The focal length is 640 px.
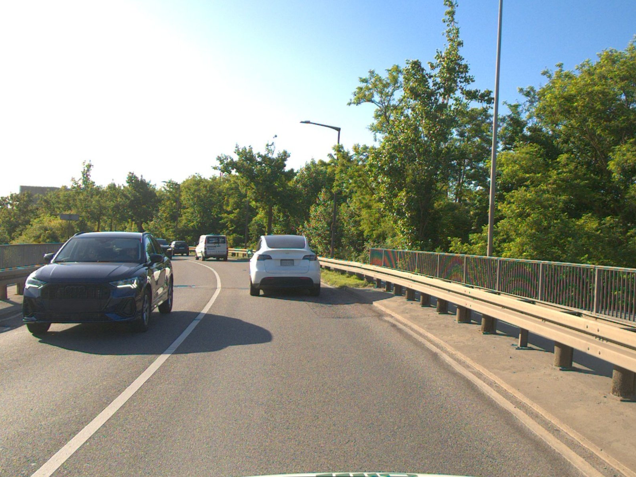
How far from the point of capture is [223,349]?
8.79 m

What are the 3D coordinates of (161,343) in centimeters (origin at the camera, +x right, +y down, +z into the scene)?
(-225, 144, 927)

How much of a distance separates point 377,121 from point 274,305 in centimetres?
1954

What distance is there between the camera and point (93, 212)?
210 feet

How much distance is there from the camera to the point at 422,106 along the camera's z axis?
26.1 metres

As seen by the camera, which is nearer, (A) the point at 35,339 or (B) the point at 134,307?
(A) the point at 35,339

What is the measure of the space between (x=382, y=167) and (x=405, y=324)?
50.2ft

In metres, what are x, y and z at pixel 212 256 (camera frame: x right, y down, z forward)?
(-7.72, 1.29, 47.25)

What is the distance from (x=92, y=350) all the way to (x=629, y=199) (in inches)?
595

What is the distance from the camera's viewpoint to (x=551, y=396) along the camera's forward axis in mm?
5812

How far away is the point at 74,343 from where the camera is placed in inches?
372

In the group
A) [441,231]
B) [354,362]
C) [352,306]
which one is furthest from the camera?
[441,231]

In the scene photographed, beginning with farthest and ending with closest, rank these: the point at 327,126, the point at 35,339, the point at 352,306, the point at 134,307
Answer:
the point at 327,126, the point at 352,306, the point at 134,307, the point at 35,339

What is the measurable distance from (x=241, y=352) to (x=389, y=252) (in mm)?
20299

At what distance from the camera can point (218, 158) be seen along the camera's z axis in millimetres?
45351

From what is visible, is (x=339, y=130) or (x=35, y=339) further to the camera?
(x=339, y=130)

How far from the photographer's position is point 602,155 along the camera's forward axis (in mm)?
21910

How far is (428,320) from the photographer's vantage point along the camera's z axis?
1134 cm

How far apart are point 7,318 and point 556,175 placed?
1469 cm

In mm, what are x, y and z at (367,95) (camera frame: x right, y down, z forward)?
(2424, -6643, 31319)

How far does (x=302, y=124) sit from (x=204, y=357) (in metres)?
34.5

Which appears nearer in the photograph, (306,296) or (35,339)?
(35,339)

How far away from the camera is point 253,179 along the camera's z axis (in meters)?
46.2
